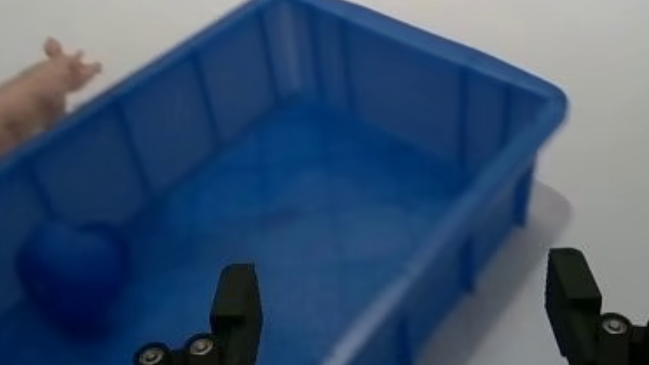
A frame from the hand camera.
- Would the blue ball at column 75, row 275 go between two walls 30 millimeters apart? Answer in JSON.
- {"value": false}
